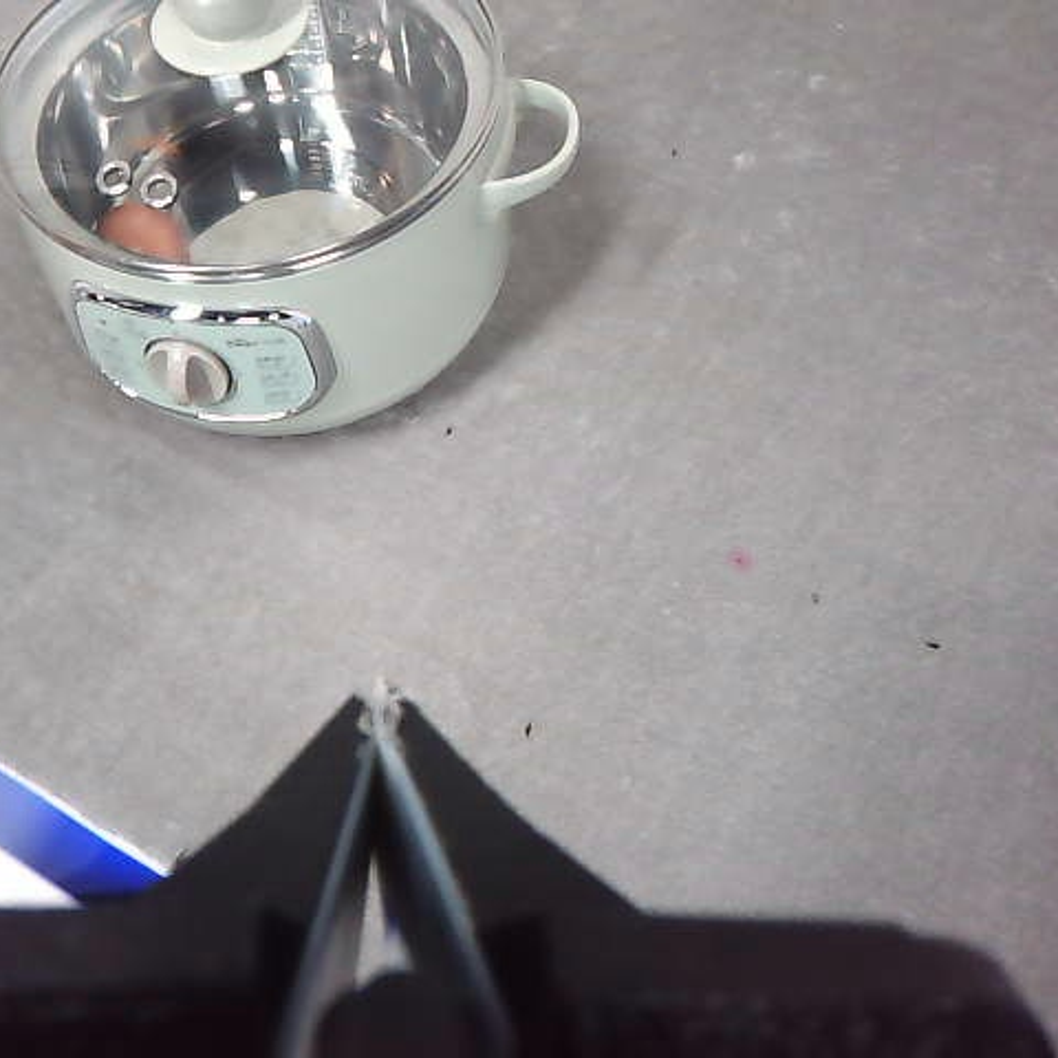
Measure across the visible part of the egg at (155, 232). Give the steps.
True span: about 4.8 cm
Edges: (103, 216), (187, 243)
Span in pixels = sqrt((187 - 103)^2 + (243 - 216)^2) = 88 px
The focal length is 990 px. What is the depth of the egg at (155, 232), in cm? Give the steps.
Depth = focal length * true span / span in pixels = 990 * 4.8 / 88 = 54.0 cm
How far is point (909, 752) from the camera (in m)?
0.426
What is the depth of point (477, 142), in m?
0.430
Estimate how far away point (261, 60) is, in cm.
42.0
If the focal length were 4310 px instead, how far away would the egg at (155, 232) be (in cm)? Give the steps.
Depth = focal length * true span / span in pixels = 4310 * 4.8 / 88 = 235.1 cm
